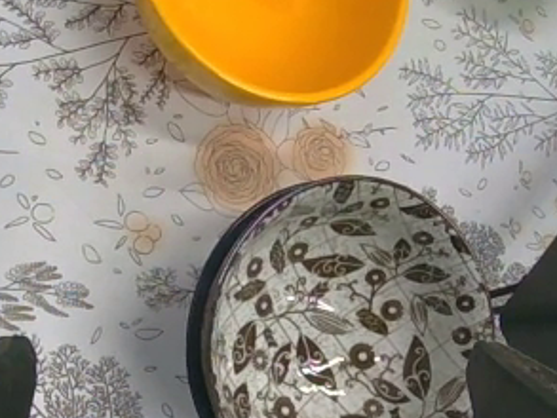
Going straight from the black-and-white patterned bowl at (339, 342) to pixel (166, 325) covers 2.8 in.
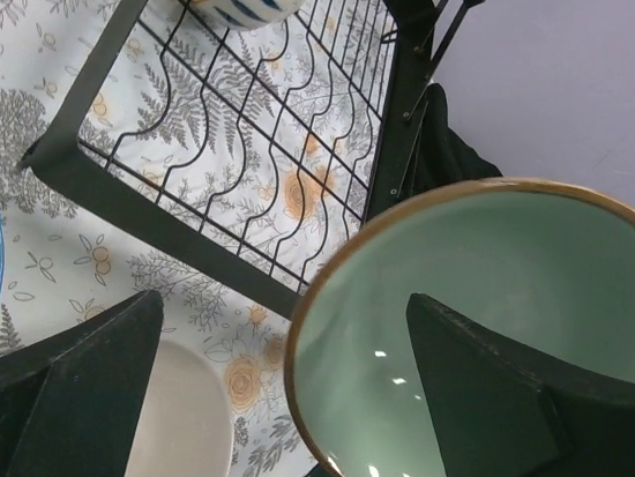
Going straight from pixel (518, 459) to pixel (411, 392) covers 3.5 in.
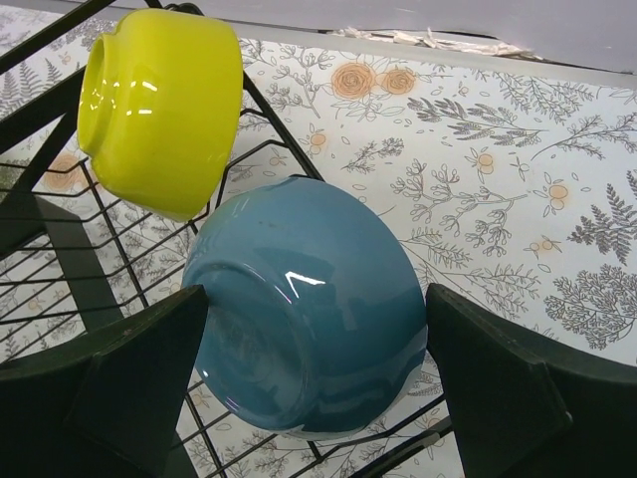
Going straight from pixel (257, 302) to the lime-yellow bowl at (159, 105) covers 3.9 in.
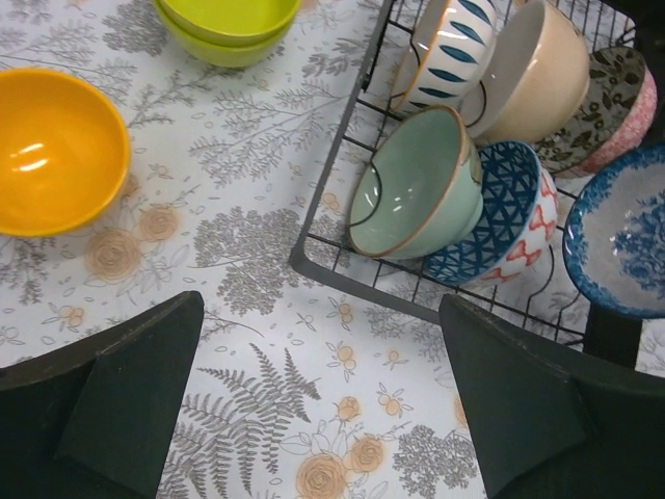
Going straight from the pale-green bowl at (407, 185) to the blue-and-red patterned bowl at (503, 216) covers 3.5 in.
